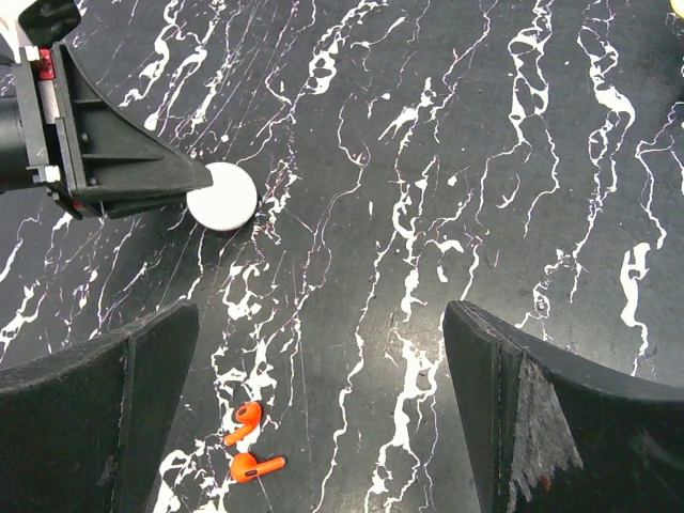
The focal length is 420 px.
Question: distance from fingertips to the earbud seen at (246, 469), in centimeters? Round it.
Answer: 16 cm

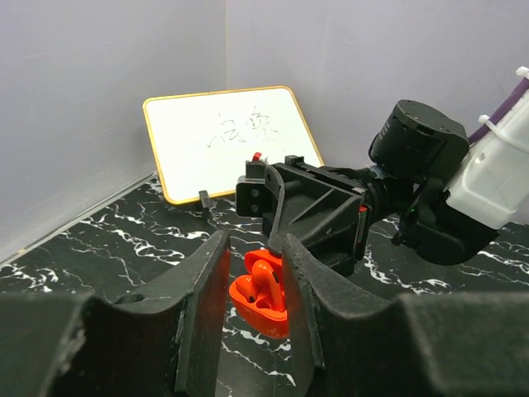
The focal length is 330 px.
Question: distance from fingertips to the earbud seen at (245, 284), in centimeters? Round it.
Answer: 6 cm

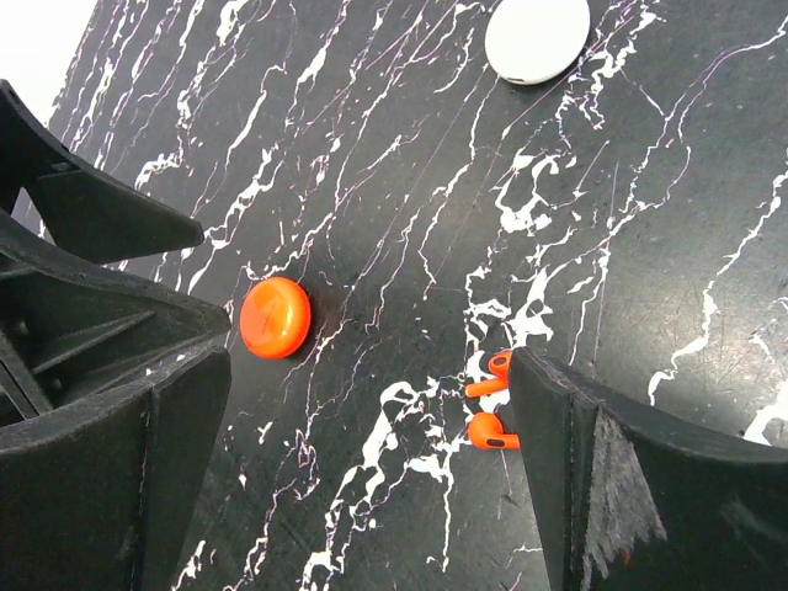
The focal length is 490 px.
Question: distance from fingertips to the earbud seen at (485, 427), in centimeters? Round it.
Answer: 9 cm

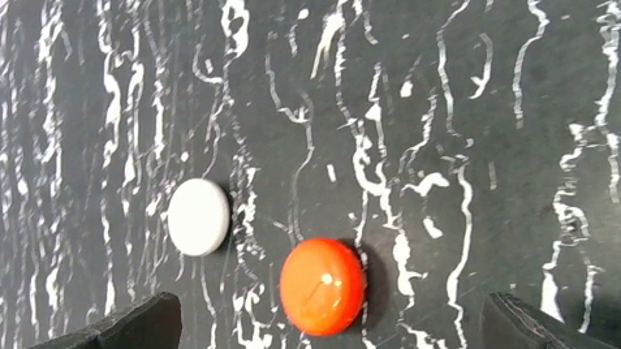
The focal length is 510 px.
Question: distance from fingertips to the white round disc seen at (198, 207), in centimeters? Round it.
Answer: 20 cm

